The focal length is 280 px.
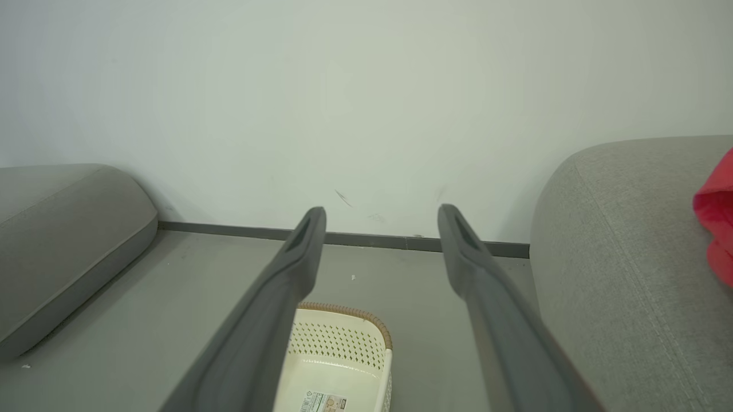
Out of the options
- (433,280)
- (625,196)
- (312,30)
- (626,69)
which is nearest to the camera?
(625,196)

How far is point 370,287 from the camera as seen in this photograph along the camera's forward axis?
713 mm

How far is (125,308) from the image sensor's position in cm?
81.5

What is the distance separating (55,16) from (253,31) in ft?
1.977

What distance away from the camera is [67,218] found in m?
0.780

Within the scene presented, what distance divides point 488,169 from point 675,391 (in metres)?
0.447

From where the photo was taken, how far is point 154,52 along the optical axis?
666 mm

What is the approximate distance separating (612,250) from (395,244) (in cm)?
54.4

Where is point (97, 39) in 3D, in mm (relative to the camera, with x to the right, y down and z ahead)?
(-689, -414, 692)

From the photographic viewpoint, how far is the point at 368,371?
0.529m

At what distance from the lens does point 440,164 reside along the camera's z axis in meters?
0.605

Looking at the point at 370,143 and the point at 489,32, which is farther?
the point at 370,143

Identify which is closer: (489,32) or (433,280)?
(489,32)

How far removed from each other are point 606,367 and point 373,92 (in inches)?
20.39

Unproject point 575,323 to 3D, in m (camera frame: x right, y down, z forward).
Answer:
(0.226, 0.132, 0.304)

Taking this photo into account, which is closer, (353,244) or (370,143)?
(370,143)

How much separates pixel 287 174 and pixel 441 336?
1.773ft

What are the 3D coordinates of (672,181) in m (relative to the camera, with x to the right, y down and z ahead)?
(0.324, -0.022, 0.291)

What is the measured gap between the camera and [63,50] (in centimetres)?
74.5

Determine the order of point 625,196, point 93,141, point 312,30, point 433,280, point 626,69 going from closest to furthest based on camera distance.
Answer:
point 625,196 → point 626,69 → point 312,30 → point 433,280 → point 93,141

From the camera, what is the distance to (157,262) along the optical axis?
38.32 inches

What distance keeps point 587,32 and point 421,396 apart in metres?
0.632

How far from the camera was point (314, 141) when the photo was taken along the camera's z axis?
674 mm
